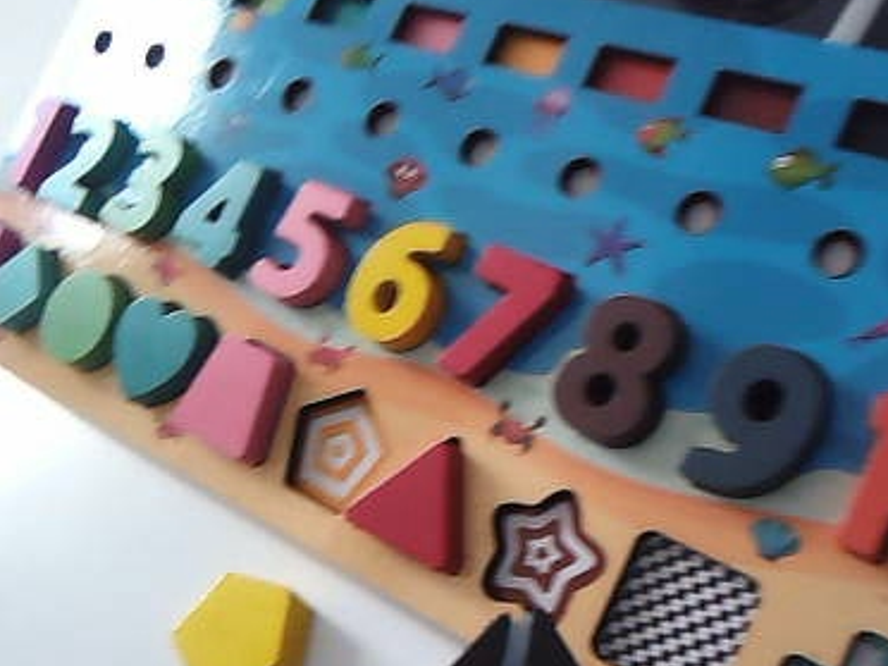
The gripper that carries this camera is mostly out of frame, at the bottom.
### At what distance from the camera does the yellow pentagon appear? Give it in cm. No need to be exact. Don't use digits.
twenty-nine centimetres

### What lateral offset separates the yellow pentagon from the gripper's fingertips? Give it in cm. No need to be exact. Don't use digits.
left: eight centimetres

